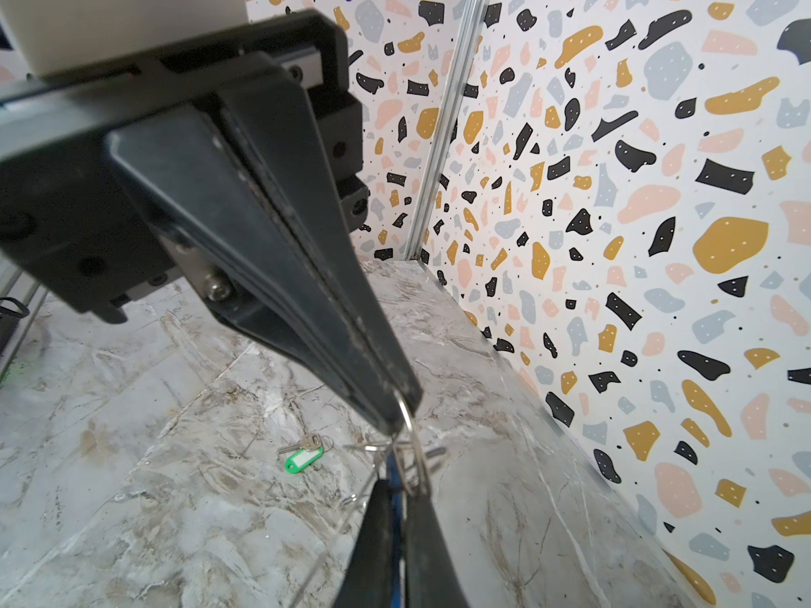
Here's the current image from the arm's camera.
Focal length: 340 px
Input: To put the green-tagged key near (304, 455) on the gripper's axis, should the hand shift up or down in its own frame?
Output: down
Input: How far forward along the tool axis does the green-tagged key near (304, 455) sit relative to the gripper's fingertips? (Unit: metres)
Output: 0.235 metres
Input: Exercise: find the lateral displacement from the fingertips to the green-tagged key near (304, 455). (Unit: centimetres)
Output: left: 11.3 centimetres
